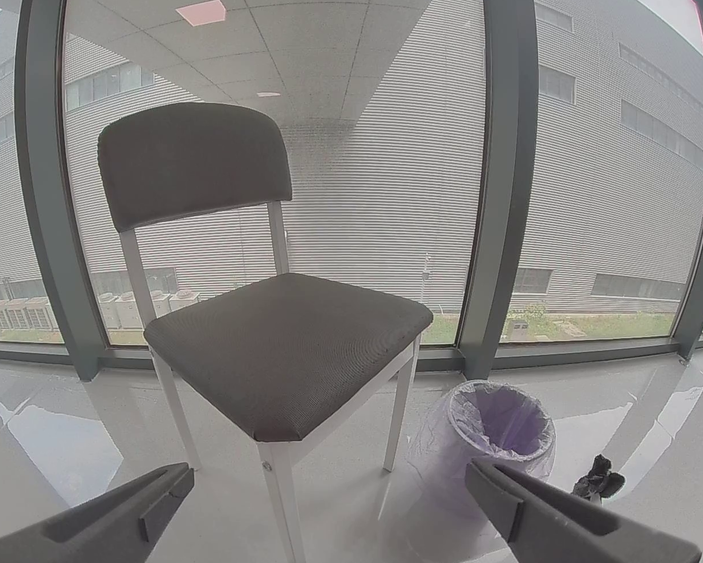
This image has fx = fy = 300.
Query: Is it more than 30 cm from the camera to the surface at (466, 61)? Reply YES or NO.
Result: YES
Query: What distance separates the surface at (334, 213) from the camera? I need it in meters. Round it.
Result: 0.91
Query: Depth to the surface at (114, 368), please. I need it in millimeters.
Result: 923
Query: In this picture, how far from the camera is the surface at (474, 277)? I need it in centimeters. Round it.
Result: 97
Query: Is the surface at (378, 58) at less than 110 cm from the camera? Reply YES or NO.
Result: YES
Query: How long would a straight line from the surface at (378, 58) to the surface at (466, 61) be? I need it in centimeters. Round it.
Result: 27
